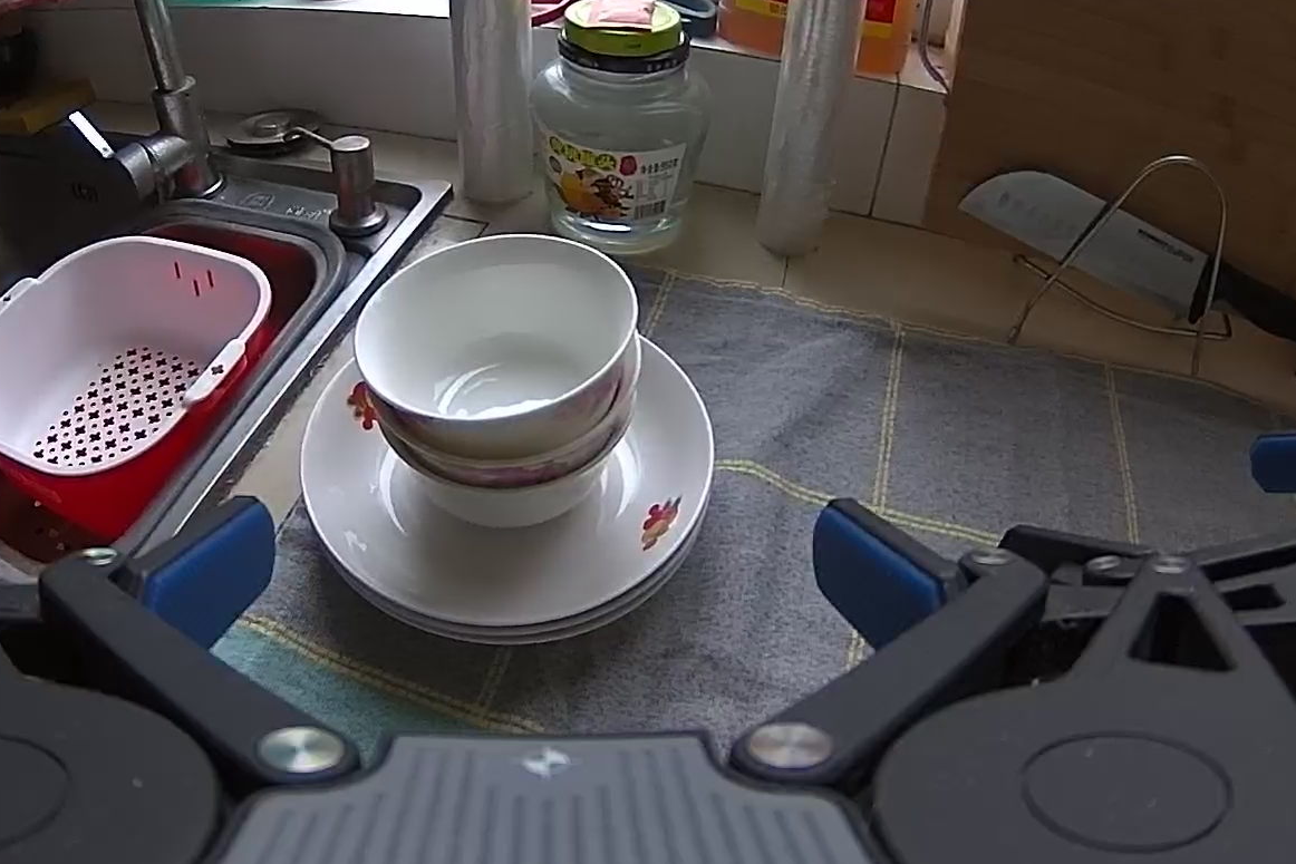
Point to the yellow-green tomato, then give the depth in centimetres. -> I can't spot any yellow-green tomato.
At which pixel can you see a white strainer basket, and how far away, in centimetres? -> (109, 363), 55.6 centimetres
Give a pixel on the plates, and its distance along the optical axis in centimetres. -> (667, 520), 34.2 centimetres
